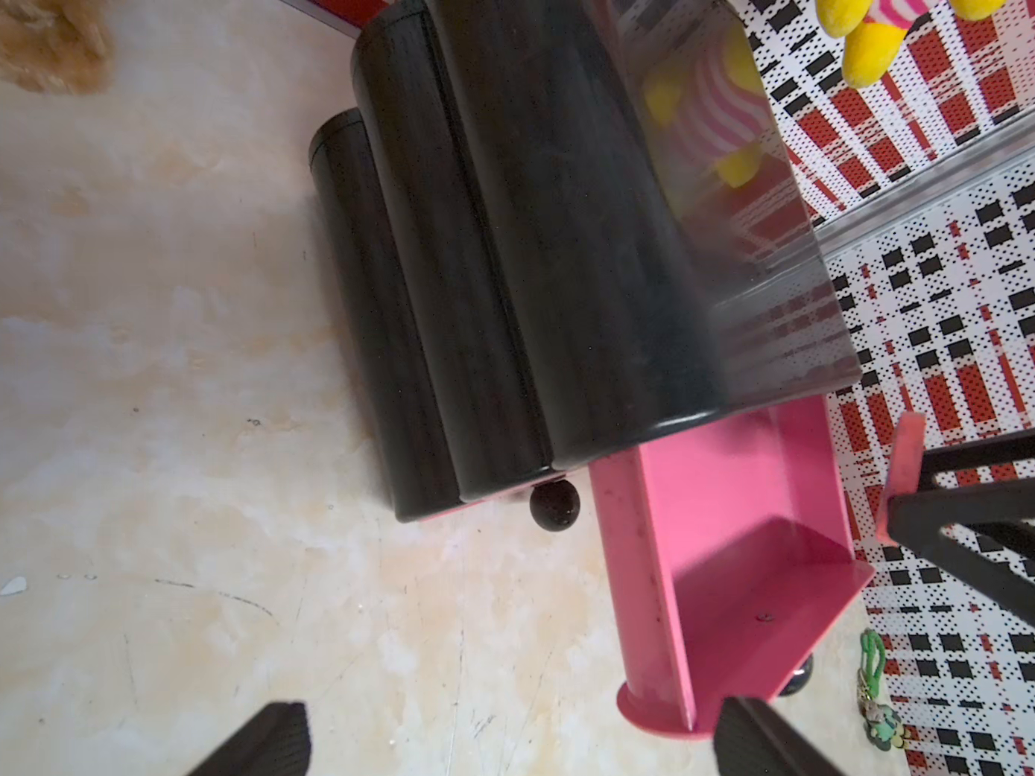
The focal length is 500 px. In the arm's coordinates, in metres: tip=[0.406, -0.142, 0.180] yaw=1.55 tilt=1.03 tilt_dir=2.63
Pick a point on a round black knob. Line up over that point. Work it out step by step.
Round black knob: pixel (551, 513)
Where the gripper would land: (272, 691)
Gap right in the image ≈ 0.132 m
Gap up in the image ≈ 0.086 m
Image right, in the arm's axes = (cos(yaw), sin(yaw)) = (cos(1.55), sin(1.55)) = (0.021, 1.000)
Image up, in the arm's axes = (-sin(yaw), cos(yaw)) = (-1.000, 0.021)
Move = gap right × image right + gap up × image up = 0.132 × (0.021, 1.000) + 0.086 × (-1.000, 0.021) = (-0.083, 0.134) m
Target = tip + move = (0.406, -0.142) + (-0.083, 0.134) = (0.323, -0.008) m
Distance to move = √((-0.083)² + 0.134²) = 0.158 m
Lined up before the move (within 0.02 m)? 0.158 ≥ 0.02, so no
